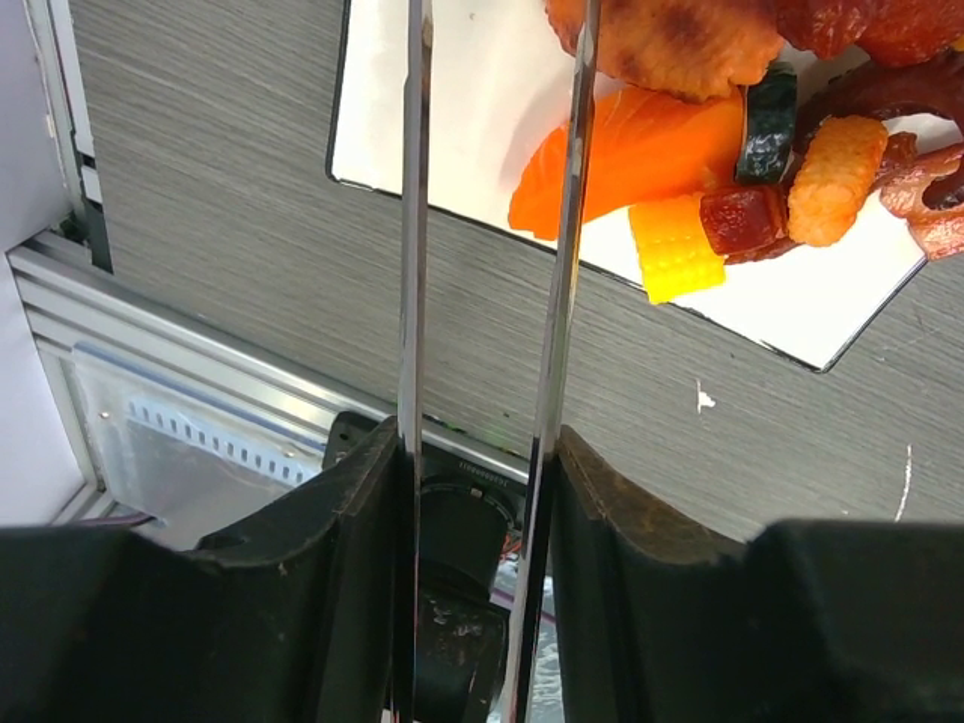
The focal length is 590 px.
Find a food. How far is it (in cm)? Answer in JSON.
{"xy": [835, 179], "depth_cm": 14.7}
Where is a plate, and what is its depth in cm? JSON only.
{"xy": [805, 302], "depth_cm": 21.8}
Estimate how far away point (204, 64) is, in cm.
23.5
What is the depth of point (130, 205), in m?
0.297
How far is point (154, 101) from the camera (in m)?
0.253
